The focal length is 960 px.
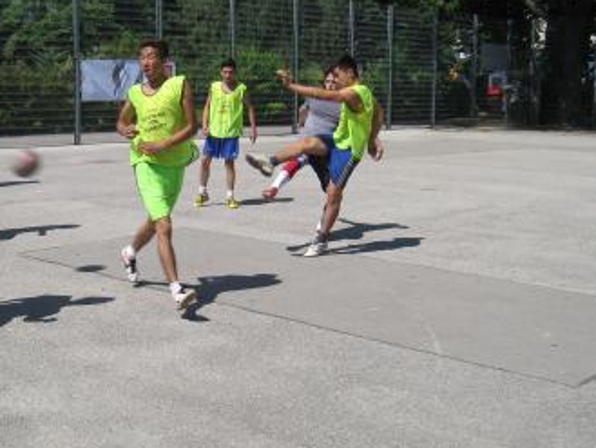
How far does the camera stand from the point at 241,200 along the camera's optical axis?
1243 centimetres

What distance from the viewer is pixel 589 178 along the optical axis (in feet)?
52.0

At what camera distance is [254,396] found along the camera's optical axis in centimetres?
498

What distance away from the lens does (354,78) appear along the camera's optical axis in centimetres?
868

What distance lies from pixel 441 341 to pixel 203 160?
6587mm

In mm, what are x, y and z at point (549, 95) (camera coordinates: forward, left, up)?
(32402, -8186, 4215)

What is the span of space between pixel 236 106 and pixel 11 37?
10.1 metres

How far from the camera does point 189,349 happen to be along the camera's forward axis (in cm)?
578

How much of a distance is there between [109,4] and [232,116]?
11.0 metres

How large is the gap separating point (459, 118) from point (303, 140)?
23761 mm

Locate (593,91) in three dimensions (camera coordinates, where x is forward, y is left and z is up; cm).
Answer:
(3126, -922, 416)

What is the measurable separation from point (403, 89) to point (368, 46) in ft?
6.82

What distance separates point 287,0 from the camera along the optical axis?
85.4 feet

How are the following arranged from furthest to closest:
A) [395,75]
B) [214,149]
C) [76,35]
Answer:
[395,75]
[76,35]
[214,149]

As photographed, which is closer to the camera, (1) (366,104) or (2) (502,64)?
(1) (366,104)

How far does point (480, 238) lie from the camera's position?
32.2 ft

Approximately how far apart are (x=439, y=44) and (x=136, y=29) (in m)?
12.2

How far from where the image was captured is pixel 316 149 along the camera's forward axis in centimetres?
947

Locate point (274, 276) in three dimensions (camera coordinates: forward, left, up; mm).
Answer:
(7823, 194, -427)

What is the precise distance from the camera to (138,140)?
6736 millimetres

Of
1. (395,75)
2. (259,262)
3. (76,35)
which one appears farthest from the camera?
(395,75)

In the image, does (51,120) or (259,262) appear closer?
(259,262)
